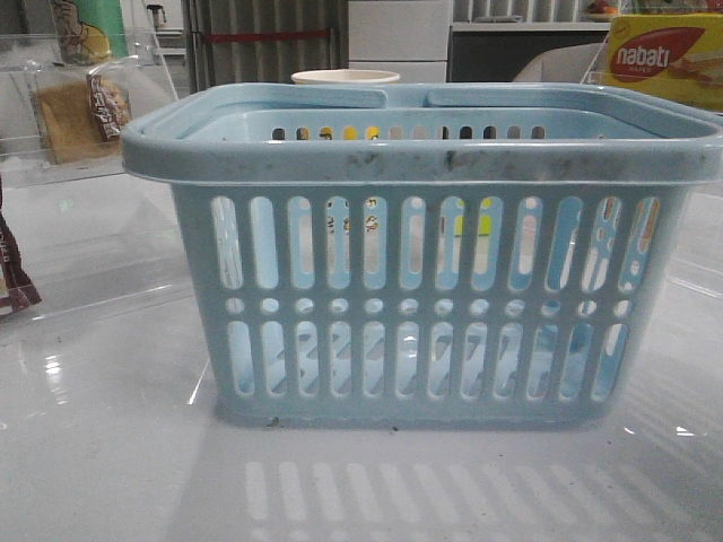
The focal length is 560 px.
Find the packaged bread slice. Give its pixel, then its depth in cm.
(83, 103), 53.2 cm
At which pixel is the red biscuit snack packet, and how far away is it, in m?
(18, 290), 0.465 m
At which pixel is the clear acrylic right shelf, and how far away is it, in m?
(599, 64), 0.656 m
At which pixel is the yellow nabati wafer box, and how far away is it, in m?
(673, 55), 0.589 m
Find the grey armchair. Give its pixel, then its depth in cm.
(577, 62), 165.3 cm
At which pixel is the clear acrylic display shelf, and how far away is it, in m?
(90, 248), 0.616 m
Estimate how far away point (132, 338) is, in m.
0.45
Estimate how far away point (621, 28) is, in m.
0.63
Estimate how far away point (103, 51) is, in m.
0.57
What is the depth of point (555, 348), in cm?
31.4
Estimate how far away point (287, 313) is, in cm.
30.6
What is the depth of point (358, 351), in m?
0.32
